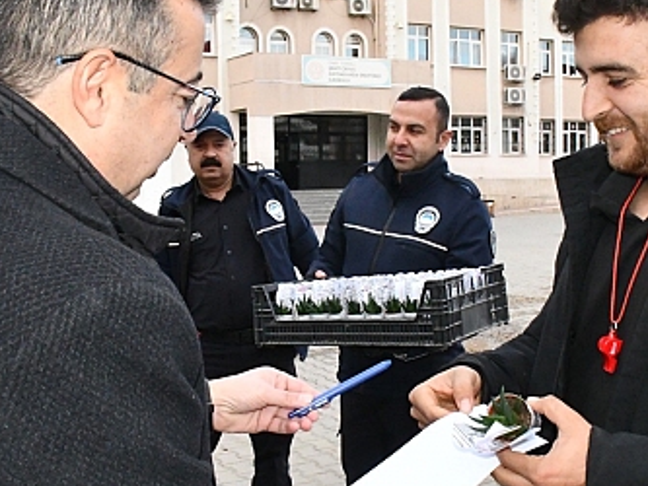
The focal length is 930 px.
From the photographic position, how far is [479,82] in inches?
1577

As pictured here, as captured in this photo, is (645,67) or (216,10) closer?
(216,10)

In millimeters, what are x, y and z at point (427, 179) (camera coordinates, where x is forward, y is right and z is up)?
(4793, 534, 326)

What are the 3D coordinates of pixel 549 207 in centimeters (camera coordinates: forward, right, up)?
(3920, 959, 152)

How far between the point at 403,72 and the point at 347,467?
32954 mm

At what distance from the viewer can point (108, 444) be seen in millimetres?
1197

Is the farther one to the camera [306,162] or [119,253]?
[306,162]

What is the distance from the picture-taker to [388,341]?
12.4 feet

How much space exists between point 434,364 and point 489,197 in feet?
110

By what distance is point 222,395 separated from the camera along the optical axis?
8.23ft

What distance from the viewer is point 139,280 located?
4.15 feet

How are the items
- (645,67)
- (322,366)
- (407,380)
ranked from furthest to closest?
(322,366), (407,380), (645,67)

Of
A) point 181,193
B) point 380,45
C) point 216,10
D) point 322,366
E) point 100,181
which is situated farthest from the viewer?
point 380,45

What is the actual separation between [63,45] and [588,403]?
1.54 meters

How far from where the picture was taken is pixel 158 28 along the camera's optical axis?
5.08 ft

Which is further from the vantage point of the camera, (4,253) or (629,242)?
(629,242)

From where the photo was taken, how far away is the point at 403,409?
4488 millimetres

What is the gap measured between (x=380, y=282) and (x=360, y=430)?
43.2 inches

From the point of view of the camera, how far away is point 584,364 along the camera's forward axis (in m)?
2.38

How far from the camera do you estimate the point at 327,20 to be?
3698 cm

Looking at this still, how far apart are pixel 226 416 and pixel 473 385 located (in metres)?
0.68

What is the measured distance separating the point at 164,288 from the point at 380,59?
3561 cm

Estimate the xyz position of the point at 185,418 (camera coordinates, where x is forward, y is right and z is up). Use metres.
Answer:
(1.29, -0.19, -0.25)
